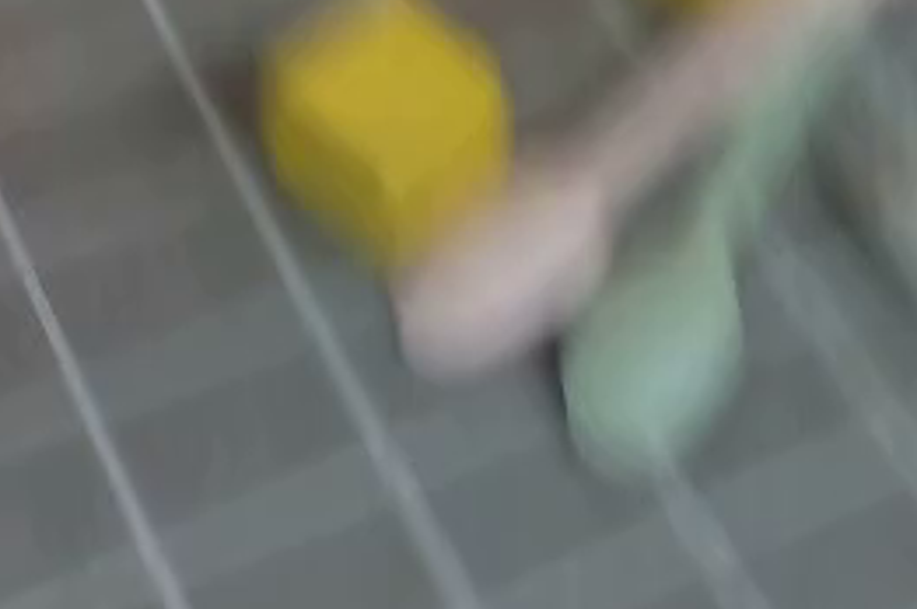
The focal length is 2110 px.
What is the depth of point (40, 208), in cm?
43.3
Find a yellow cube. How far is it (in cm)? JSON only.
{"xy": [383, 99], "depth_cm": 41.5}
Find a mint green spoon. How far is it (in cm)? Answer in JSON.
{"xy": [652, 351], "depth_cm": 42.2}
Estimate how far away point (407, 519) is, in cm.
40.2
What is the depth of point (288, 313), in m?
0.425
